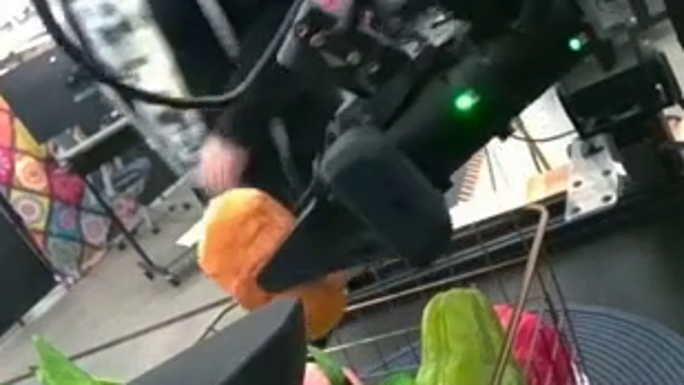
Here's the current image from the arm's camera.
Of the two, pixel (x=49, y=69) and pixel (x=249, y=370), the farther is pixel (x=49, y=69).
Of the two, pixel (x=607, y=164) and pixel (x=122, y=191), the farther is pixel (x=122, y=191).
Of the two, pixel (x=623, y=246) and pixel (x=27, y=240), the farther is pixel (x=27, y=240).
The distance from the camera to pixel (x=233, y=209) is 390 mm.
